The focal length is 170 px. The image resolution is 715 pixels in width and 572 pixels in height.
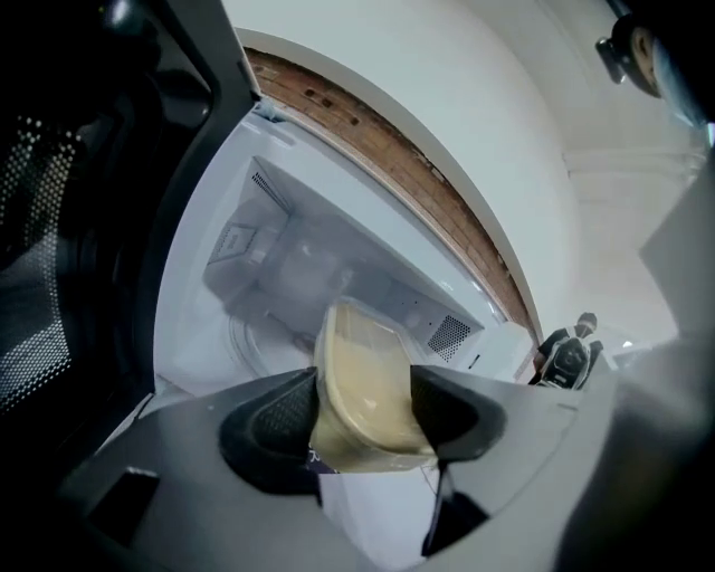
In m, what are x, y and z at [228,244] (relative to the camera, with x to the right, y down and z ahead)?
(-0.169, -0.054, 0.183)

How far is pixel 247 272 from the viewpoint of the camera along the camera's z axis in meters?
0.28

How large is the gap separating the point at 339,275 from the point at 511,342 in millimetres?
337

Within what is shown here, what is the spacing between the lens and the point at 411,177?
0.55m

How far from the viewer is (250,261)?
0.935 feet

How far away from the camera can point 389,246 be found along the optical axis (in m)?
0.12

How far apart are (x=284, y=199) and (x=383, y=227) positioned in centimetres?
16.3

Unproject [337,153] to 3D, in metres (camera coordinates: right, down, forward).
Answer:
(-0.013, -0.083, 0.089)

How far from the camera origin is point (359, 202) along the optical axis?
0.10 meters

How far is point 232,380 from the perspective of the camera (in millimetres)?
129

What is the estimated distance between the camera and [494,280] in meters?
0.82

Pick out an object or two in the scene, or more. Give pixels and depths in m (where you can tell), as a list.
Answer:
- container [363,391]
- microwave [292,269]: 0.349 m

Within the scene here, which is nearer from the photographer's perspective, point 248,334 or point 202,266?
point 202,266

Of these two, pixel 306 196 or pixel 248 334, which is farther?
pixel 248 334

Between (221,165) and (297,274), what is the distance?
29.5cm

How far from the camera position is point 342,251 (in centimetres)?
37.0

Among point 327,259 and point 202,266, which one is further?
point 327,259

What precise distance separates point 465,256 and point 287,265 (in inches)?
29.73
